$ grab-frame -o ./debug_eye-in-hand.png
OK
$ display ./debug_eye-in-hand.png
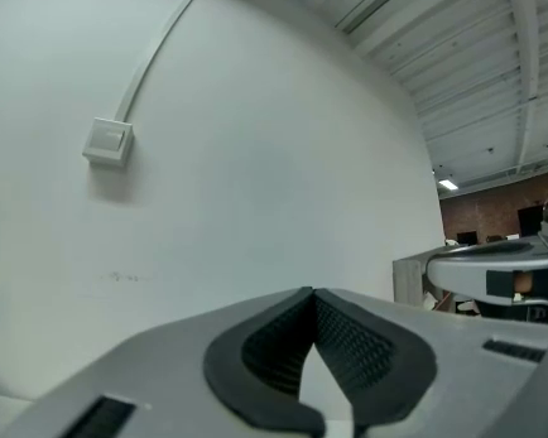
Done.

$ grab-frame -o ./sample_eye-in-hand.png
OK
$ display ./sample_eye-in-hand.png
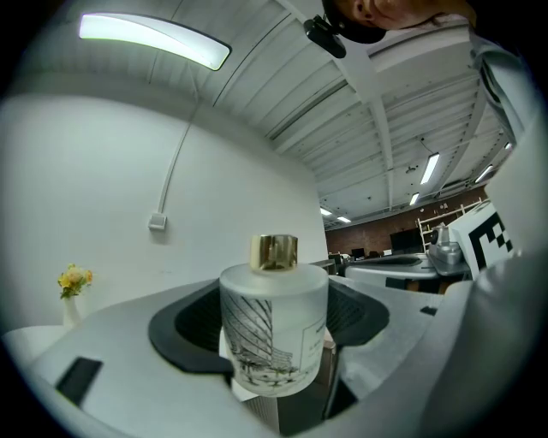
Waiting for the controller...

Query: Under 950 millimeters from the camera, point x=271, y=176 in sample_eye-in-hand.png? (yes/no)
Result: no
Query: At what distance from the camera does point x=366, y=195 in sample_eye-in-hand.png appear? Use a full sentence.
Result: From the lens, point x=366, y=195 in sample_eye-in-hand.png is about 2896 millimeters away.
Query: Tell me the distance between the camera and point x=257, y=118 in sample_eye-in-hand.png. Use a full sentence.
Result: From where the picture was taken, point x=257, y=118 in sample_eye-in-hand.png is about 1239 millimeters away.
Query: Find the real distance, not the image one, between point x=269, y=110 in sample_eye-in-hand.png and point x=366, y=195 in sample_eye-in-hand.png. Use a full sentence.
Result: In the real scene, point x=269, y=110 in sample_eye-in-hand.png and point x=366, y=195 in sample_eye-in-hand.png are separated by 3017 millimeters, point to point.
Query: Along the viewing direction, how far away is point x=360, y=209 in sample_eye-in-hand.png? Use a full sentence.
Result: Point x=360, y=209 in sample_eye-in-hand.png lies at roughly 3664 millimeters from the camera.
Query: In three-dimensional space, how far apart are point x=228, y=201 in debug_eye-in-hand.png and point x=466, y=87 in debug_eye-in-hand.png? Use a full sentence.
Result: The segment joining point x=228, y=201 in debug_eye-in-hand.png and point x=466, y=87 in debug_eye-in-hand.png has a length of 2242 millimeters.
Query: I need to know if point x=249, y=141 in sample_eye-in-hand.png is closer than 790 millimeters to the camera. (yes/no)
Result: no
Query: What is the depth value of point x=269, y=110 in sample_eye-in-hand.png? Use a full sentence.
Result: The photo places point x=269, y=110 in sample_eye-in-hand.png at a depth of 1159 millimeters.
